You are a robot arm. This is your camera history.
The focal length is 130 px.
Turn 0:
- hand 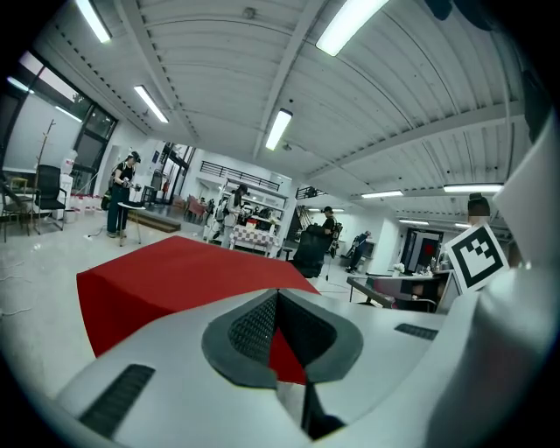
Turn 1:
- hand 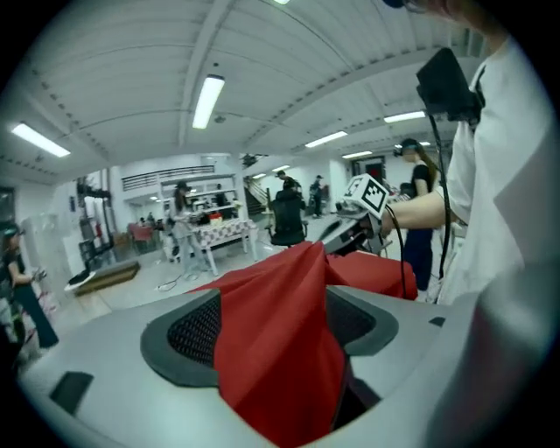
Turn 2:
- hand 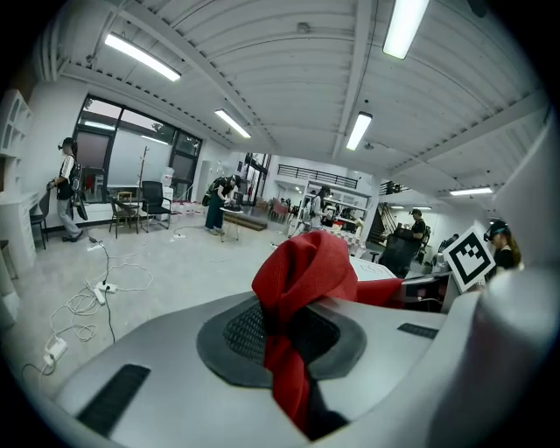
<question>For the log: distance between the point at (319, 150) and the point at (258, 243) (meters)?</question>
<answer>3.23</answer>
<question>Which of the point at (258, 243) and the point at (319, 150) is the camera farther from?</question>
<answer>point at (319, 150)</answer>
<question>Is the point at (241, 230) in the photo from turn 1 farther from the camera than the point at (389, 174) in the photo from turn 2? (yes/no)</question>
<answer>no</answer>
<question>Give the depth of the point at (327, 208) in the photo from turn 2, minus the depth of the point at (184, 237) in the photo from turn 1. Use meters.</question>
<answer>1.59</answer>
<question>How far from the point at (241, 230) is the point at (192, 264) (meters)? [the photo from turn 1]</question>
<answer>1.36</answer>
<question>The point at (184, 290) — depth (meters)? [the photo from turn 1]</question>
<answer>1.55</answer>
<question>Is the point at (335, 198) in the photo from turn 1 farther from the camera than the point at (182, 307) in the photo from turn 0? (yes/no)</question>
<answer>yes</answer>
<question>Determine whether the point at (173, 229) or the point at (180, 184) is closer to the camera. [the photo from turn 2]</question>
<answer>point at (173, 229)</answer>
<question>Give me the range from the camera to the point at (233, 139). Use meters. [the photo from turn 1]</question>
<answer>3.15</answer>
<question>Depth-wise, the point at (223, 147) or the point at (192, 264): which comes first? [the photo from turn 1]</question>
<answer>point at (192, 264)</answer>
